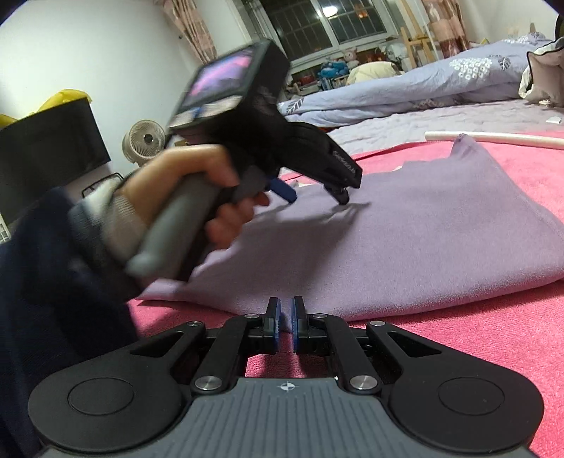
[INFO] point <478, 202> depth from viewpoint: 6.5 in
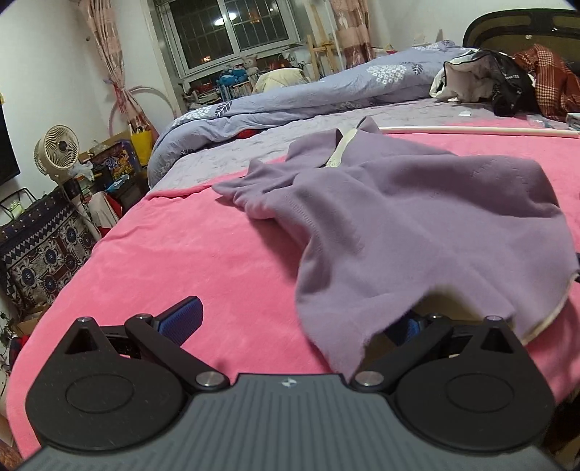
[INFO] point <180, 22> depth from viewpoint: 89.0 in
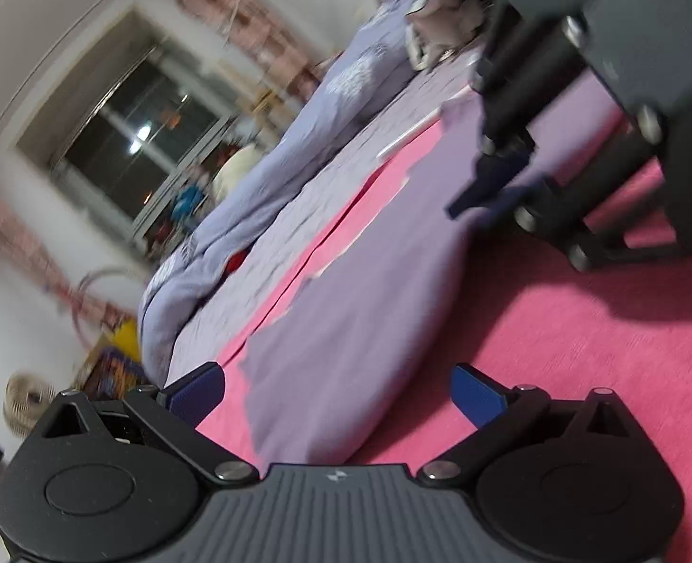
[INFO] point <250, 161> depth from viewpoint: 66.6 in
